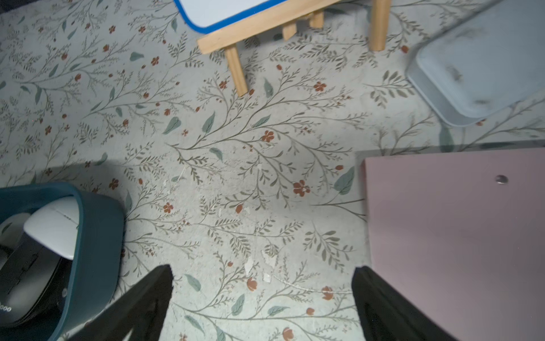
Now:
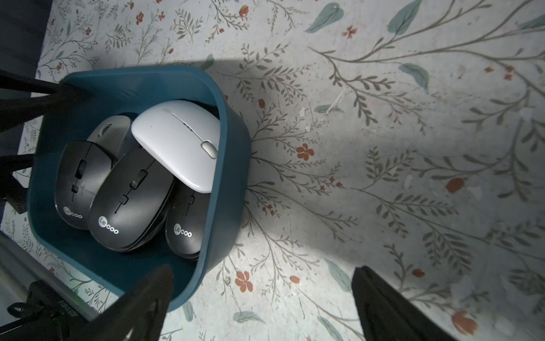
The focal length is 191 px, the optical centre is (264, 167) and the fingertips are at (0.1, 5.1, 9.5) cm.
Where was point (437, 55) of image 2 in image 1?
[224, 142]
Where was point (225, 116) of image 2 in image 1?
[81, 207]
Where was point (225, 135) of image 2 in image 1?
[82, 219]
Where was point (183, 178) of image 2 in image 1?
[61, 253]
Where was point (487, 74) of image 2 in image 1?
[243, 150]
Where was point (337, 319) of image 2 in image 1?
[195, 312]
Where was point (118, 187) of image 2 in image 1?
[11, 273]
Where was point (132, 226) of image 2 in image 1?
[24, 301]
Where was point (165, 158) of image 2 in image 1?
[48, 243]
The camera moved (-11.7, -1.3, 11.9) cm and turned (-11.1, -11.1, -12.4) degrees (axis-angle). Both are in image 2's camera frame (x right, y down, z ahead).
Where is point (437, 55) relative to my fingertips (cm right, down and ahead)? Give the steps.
Same point in image 1: (224, 142)
Lens distortion: small
Without the rotation = (224, 142) rotated by (11.1, 11.1, 12.4) degrees = (271, 100)
Parallax in x = 271 - 437 = -166 px
Pixels from centre = 271 - 264 = 7 px
Depth = (focal length × move right - pixels from centre × move ahead) / parallax = (191 × (-11.7) - 7 × 11.9) / (-166) = (-2234.7 - 83.3) / (-166) = -2318 / (-166) = 14.0 cm
Right of the camera ≈ 12.8 cm
Down from the camera ≈ -7.7 cm
From the fingertips = (right, down, depth) - fingertips = (12.8, -7.7, 14.0) - (0.1, 5.1, 9.5) = (12.7, -12.8, 4.5) cm
Would the fingertips close on that exact spot? no
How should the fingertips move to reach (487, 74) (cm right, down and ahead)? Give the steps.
Same point in image 1: (243, 150)
Lens distortion: small
Without the rotation = (243, 150) rotated by (11.1, 11.1, 12.4) degrees = (288, 112)
Parallax in x = 288 - 487 = -199 px
Pixels from centre = 288 - 264 = 24 px
Depth = (focal length × move right - pixels from centre × move ahead) / parallax = (191 × (-11.7) - 24 × 11.9) / (-199) = (-2234.7 - 285.6) / (-199) = -2520.3 / (-199) = 12.7 cm
Right of the camera ≈ 14.9 cm
Down from the camera ≈ -5.7 cm
From the fingertips = (right, down, depth) - fingertips = (14.9, -5.7, 12.7) - (0.1, 5.1, 9.5) = (14.8, -10.8, 3.2) cm
Would the fingertips close on that exact spot? no
